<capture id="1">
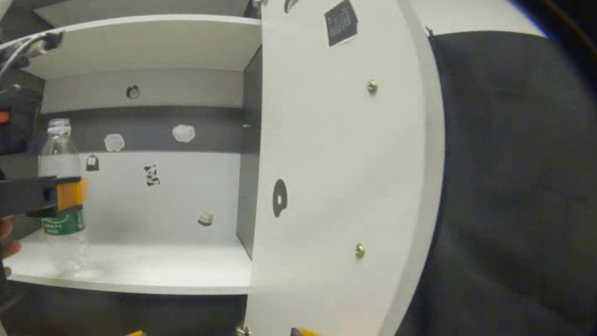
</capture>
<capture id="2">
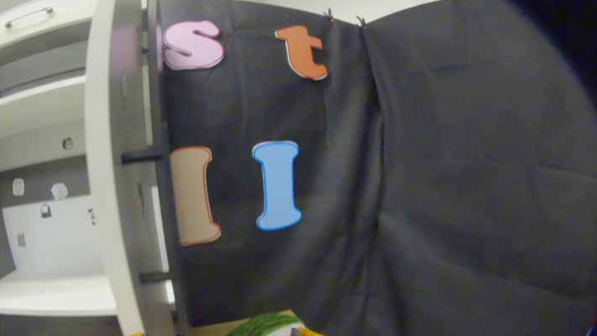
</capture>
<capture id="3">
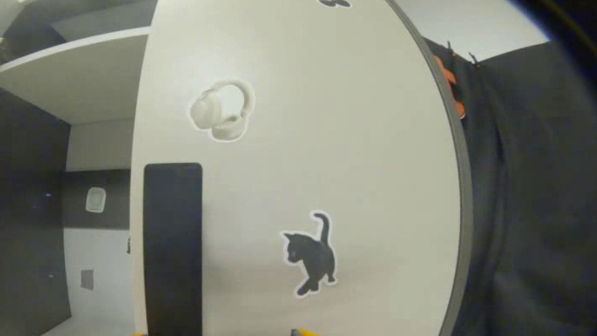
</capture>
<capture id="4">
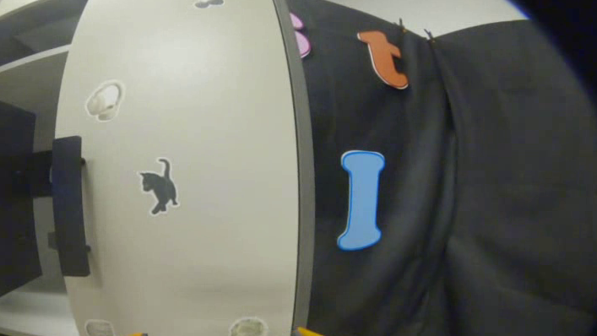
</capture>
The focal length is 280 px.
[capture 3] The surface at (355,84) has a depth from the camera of 0.20 metres.
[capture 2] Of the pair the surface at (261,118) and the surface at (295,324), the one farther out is the surface at (261,118).
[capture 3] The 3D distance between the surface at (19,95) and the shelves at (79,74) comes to 0.12 metres.
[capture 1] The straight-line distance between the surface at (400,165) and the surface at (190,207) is 0.54 metres.
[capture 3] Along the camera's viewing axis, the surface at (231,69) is 0.18 metres out.
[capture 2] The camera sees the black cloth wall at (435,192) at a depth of 0.81 metres.
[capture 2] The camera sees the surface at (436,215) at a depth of 0.80 metres.
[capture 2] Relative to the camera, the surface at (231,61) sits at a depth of 0.78 metres.
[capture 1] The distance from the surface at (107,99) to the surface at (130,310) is 0.58 metres.
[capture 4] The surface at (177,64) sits 0.25 metres from the camera.
